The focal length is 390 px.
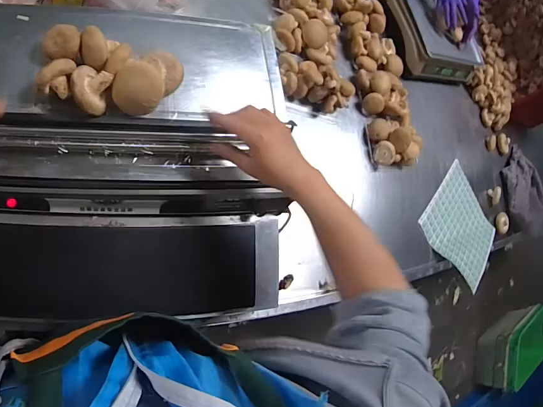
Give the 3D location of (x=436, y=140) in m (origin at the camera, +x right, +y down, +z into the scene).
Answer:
(0.496, -0.155, 1.065)

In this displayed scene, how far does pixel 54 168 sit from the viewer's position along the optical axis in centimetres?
40.2

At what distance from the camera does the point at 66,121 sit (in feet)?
1.315

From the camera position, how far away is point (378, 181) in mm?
882

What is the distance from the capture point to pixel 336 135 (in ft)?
2.784

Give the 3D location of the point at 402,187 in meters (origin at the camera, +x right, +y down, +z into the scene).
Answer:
(0.328, -0.027, 0.930)

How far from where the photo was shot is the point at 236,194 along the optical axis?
0.538m

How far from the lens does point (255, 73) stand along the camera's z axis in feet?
1.840

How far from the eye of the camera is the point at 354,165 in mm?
852

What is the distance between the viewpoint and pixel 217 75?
527mm

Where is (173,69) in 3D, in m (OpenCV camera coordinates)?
(-0.117, -0.163, 0.444)

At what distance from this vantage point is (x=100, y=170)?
42.8cm
